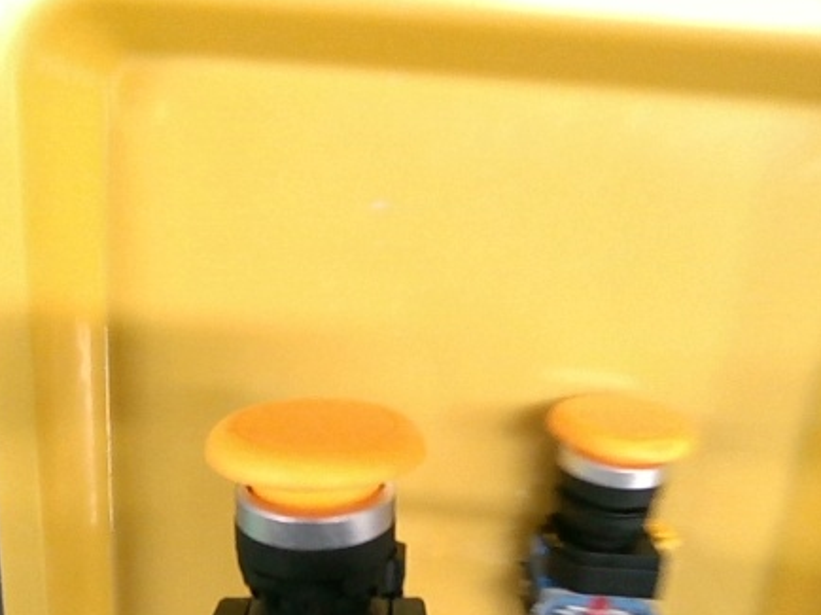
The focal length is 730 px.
<question>What's the grasp width for the orange-yellow-capped button near (316,456)?
[A] 2.0 cm [B] 3.9 cm</question>
<answer>B</answer>
<question>Measure the straight-line distance from the orange-yellow-capped button near (316,456) to the yellow tray near (458,190).
[A] 43.9 cm [B] 22.7 cm [C] 6.1 cm [D] 11.7 cm</question>
<answer>D</answer>
<question>What's nearer the camera in this picture, the orange-yellow-capped button near (316,456) or the yellow tray?
[A] the yellow tray [B] the orange-yellow-capped button</question>
<answer>B</answer>
